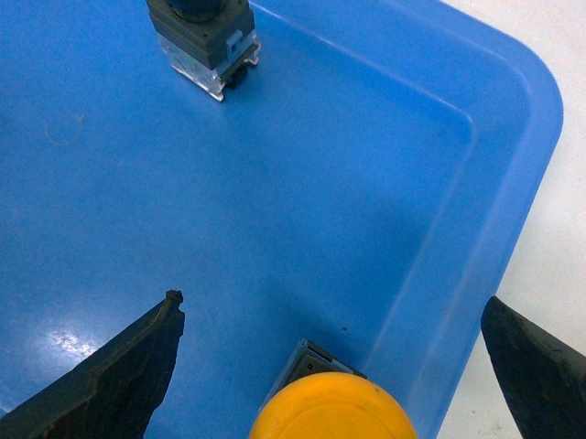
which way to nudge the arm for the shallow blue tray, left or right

right

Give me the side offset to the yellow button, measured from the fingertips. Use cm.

0.2 left

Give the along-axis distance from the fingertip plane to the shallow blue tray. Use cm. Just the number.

5.2

